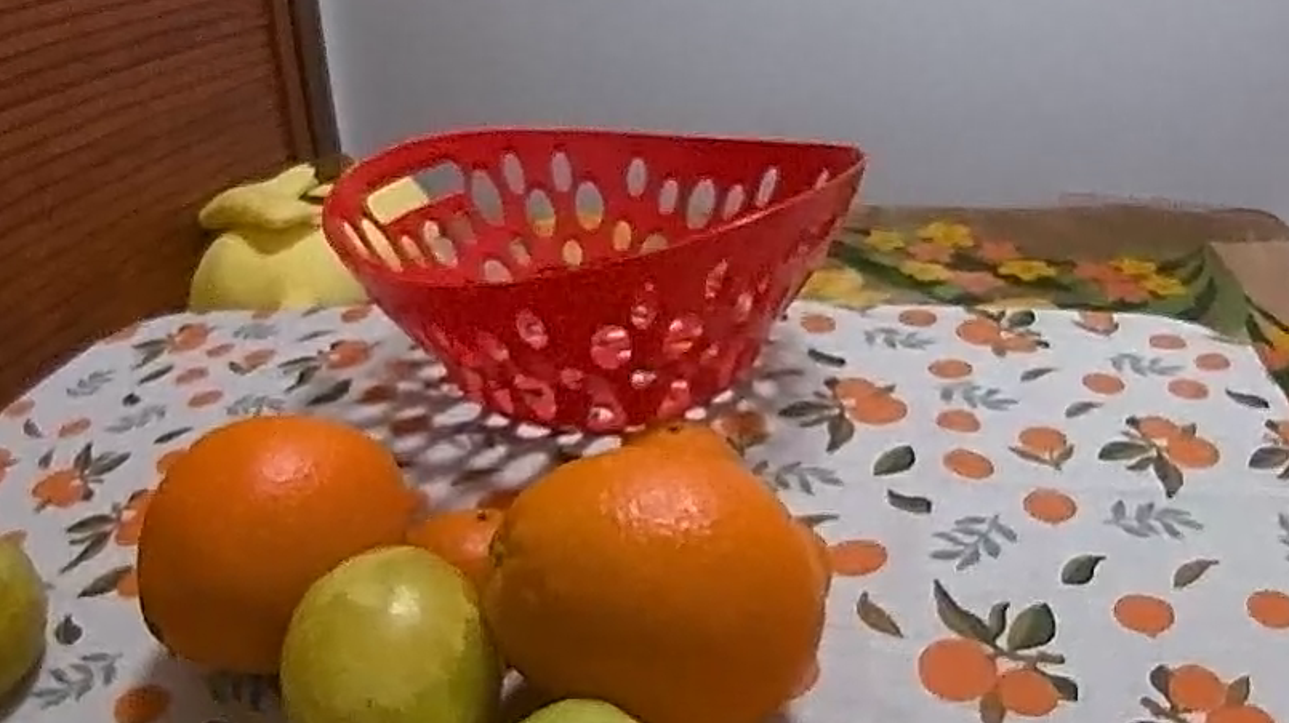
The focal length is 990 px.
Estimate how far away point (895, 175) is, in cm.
219.3
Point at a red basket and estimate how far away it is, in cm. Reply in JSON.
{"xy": [588, 280], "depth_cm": 32.7}
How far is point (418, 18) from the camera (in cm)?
220.3
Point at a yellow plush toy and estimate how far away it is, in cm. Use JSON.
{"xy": [268, 258], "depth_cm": 106.7}
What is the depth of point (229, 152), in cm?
120.1
